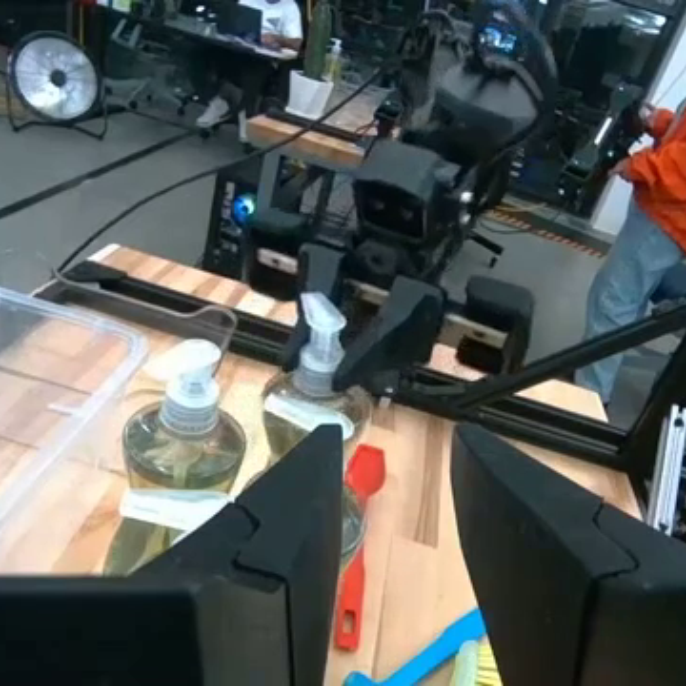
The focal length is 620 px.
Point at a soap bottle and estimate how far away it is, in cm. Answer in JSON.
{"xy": [181, 439], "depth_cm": 30.0}
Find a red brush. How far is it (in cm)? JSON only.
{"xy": [364, 473], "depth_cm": 58.6}
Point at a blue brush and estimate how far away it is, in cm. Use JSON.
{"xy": [465, 629], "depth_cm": 49.0}
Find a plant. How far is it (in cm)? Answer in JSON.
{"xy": [317, 65], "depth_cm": 214.8}
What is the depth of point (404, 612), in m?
0.503
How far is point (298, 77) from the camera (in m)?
2.064
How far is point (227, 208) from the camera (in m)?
2.622
